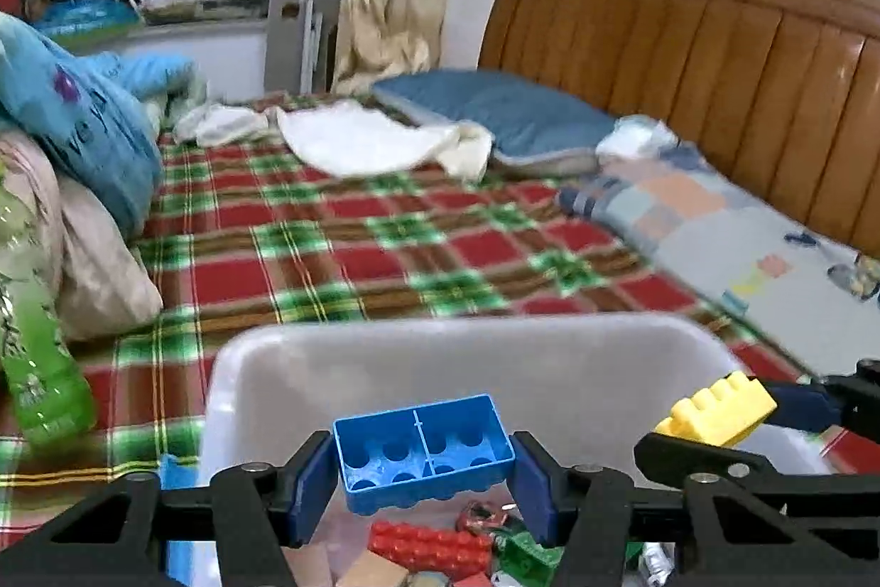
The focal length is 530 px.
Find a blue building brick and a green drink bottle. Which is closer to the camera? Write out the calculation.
Blue building brick: at (421, 451), depth ≈ 14.1 cm
Green drink bottle: at (23, 316), depth ≈ 28.4 cm
Depths: 14.1 < 28.4
Closer to the camera: blue building brick
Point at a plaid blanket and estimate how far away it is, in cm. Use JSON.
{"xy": [350, 252], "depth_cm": 61.8}
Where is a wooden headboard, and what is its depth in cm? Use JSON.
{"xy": [776, 67], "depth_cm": 74.6}
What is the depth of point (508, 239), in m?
0.691
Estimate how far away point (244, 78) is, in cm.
182.0
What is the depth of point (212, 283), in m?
0.526
